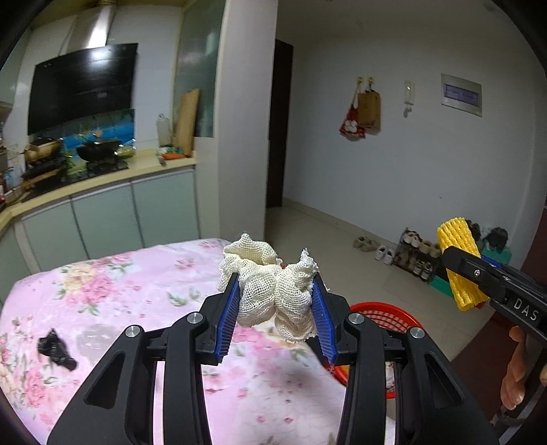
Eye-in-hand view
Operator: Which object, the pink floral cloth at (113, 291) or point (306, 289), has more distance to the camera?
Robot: the pink floral cloth at (113, 291)
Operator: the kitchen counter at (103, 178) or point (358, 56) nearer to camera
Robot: the kitchen counter at (103, 178)
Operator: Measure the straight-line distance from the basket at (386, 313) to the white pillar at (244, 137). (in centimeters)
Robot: approximately 95.0cm
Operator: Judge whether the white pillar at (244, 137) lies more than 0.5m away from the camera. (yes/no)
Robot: yes
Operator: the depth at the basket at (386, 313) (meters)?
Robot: approximately 0.355m
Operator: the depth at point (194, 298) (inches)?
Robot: approximately 13.2in
